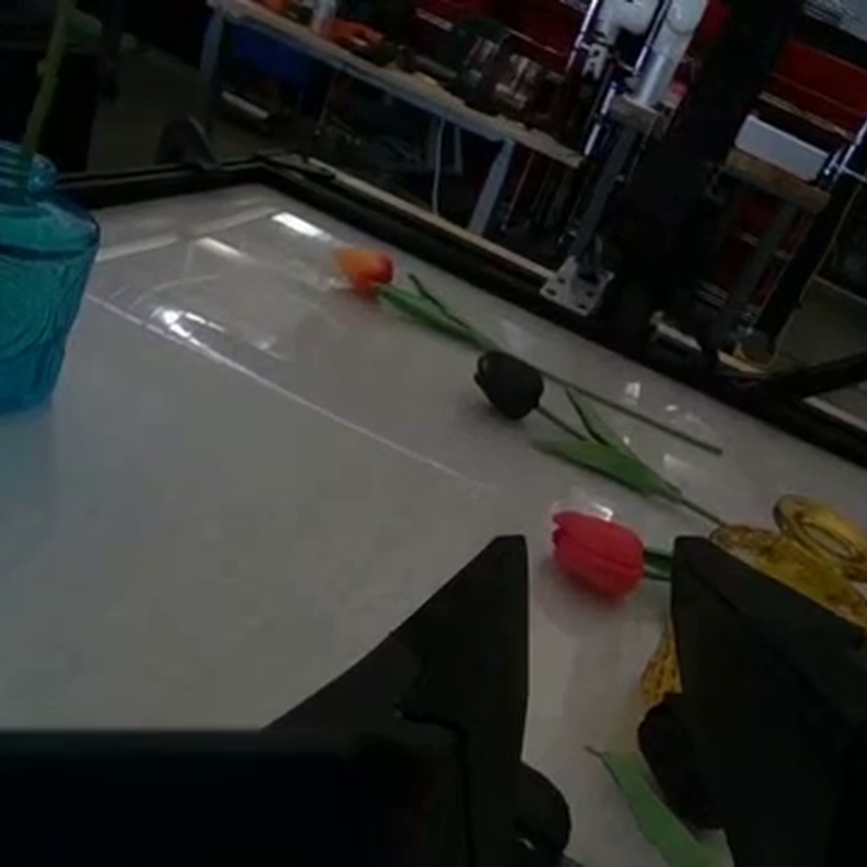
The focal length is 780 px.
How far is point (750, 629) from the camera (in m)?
0.077
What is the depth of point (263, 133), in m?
3.796
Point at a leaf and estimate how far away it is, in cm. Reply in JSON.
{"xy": [663, 822], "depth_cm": 26.5}
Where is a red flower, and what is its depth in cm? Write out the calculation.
Location: (600, 552)
Opposite edges: (552, 540), (641, 570)
Size in pixels = sqrt((641 - 552)**2 + (570 - 540)**2) = 94 px
Actual size ~ 4.5 cm
Depth = focal length * actual size / size in pixels = 780 * 4.5 / 94 = 37.3 cm
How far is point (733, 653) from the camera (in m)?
0.082
